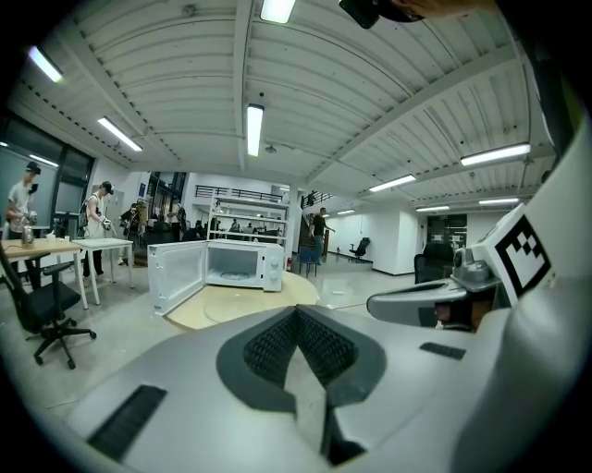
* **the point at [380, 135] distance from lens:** 1.65 m.
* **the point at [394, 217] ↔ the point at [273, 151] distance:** 4.29 m.
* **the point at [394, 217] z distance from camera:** 4.14 m.
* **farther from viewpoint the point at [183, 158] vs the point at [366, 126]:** The point at [183, 158].
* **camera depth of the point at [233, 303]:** 0.56 m.
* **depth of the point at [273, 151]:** 2.21 m.
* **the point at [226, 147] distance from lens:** 2.56 m.
